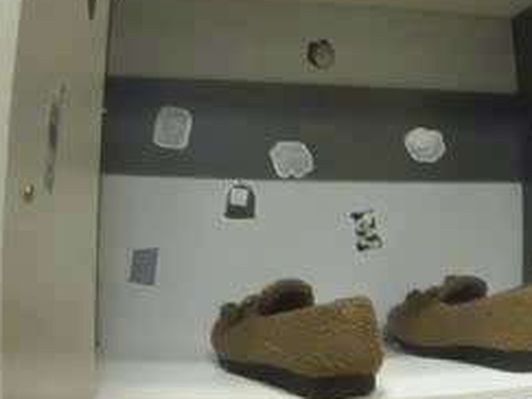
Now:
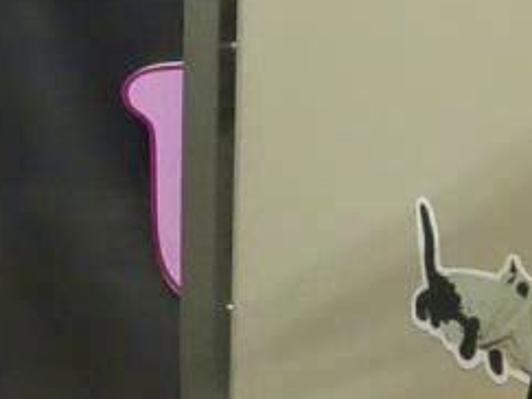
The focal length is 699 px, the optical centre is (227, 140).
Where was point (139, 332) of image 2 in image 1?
hidden
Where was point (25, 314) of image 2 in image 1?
out of view
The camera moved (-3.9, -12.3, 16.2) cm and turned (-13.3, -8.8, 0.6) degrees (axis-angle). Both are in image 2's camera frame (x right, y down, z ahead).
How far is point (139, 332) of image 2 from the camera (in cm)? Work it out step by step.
In image 1: hidden, so can't triangulate
Depth by eye ~ 68.0 cm
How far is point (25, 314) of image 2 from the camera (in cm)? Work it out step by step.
In image 1: out of view, so can't triangulate
Depth by eye ~ 67.8 cm
